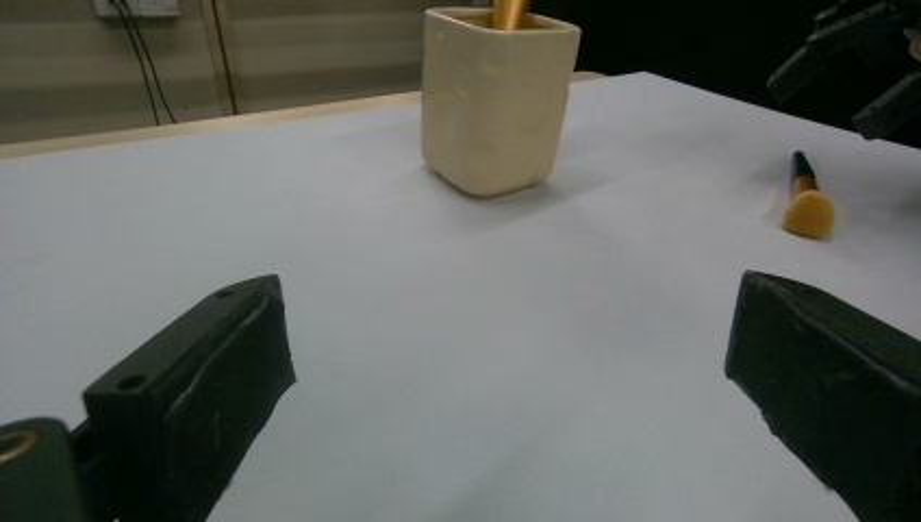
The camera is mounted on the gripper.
Edge to edge, the cream square cup at pixel (496,72) spans 3.8 in.
